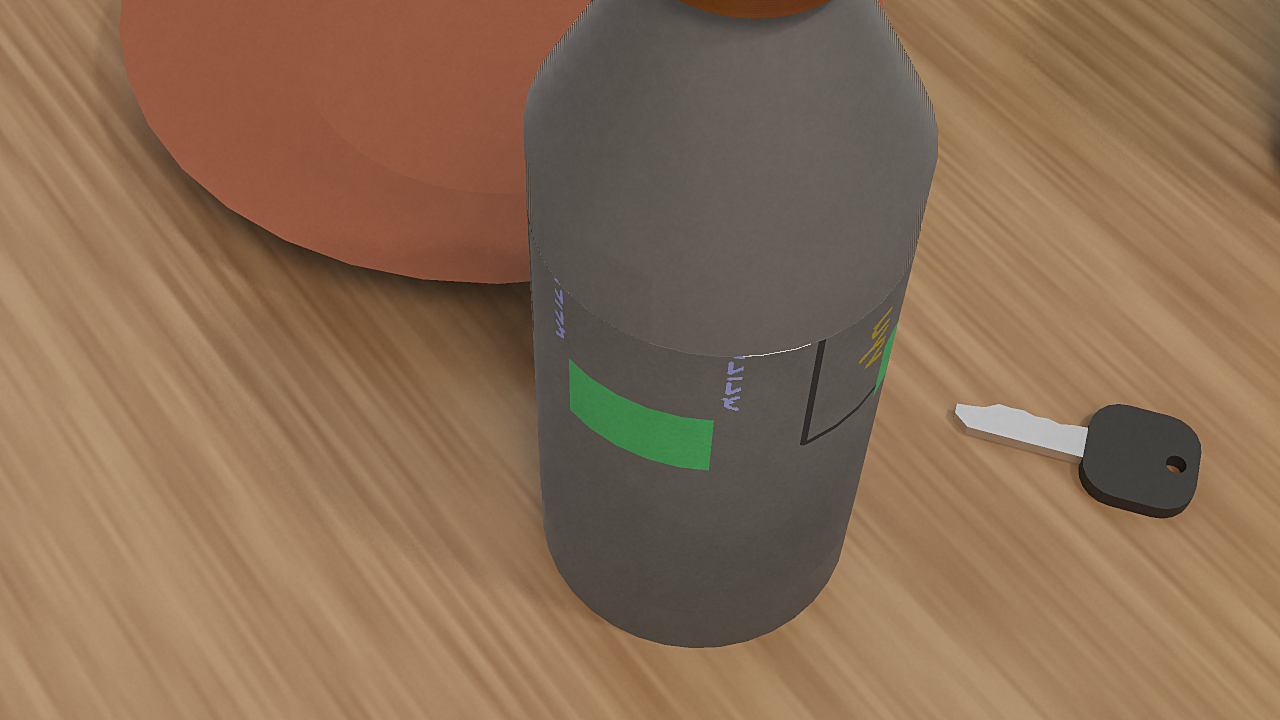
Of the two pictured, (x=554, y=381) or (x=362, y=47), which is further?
(x=362, y=47)

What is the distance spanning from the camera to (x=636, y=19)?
216mm

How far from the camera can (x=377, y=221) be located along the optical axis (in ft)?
1.154

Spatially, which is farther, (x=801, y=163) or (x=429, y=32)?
(x=429, y=32)

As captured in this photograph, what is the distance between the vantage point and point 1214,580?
32.4 centimetres

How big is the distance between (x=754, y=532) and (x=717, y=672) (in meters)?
0.042

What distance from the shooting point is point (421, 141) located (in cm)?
37.8

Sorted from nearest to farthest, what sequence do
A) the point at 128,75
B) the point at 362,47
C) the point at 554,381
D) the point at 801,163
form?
the point at 801,163, the point at 554,381, the point at 128,75, the point at 362,47

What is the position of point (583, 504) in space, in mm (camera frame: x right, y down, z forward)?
(-9, 24, 288)

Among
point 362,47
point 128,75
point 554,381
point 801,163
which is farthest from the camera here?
point 362,47

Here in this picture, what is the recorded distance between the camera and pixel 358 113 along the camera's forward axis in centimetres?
38.2

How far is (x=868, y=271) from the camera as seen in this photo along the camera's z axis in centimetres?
23.2

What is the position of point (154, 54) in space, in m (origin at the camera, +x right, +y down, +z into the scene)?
(-0.105, -0.066, 0.371)

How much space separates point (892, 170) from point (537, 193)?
0.049m

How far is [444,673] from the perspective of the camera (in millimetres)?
310

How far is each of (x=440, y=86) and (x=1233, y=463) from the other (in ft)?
0.619

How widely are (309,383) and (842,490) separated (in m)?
0.117

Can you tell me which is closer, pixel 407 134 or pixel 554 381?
pixel 554 381

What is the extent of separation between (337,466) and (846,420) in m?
0.115

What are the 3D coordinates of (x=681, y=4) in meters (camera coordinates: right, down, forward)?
(0.005, -0.044, 0.210)

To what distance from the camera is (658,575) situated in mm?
293

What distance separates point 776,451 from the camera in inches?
10.24

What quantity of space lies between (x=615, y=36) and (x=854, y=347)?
0.059 metres
